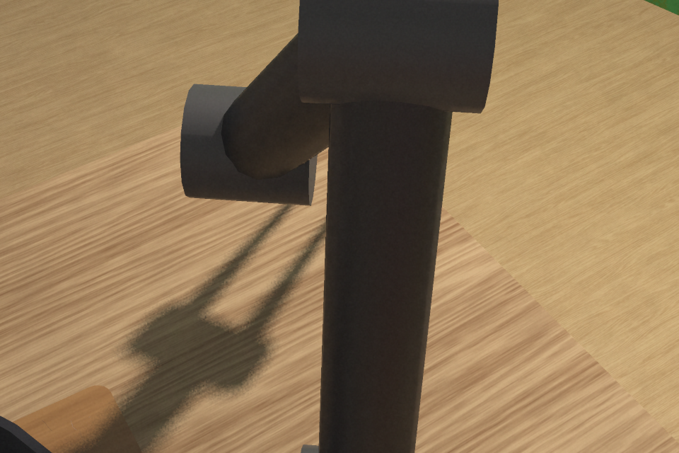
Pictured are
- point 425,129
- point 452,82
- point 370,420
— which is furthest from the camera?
point 370,420

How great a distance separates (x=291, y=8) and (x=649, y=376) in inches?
53.89

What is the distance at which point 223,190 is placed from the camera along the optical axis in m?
0.637

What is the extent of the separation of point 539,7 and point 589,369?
1.984 m

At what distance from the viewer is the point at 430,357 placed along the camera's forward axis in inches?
33.89

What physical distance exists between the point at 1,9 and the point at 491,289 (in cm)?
210.3

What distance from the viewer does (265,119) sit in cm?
54.2

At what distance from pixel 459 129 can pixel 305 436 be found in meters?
1.617

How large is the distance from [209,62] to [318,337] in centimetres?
172.6

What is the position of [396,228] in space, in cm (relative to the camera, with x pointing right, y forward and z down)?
(2.7, 47.2, 0.1)

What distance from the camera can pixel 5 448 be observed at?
2.593 feet

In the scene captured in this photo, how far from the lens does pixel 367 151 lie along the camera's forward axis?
0.450 meters

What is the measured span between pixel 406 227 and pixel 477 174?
179.3cm

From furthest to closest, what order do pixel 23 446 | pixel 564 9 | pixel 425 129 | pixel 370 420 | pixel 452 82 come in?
pixel 564 9 → pixel 23 446 → pixel 370 420 → pixel 425 129 → pixel 452 82

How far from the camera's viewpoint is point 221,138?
0.618m

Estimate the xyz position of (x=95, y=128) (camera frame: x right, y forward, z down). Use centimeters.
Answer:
(-57.4, 232.1, -23.0)

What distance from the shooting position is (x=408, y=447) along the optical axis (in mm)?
572

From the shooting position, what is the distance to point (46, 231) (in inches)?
37.45

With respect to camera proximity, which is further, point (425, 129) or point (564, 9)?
point (564, 9)

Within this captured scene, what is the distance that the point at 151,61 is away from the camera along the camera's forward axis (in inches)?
98.06

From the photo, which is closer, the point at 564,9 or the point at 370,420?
the point at 370,420

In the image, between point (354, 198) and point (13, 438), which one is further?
point (13, 438)

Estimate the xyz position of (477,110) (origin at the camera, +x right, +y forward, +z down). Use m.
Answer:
(0.062, 0.440, -0.052)
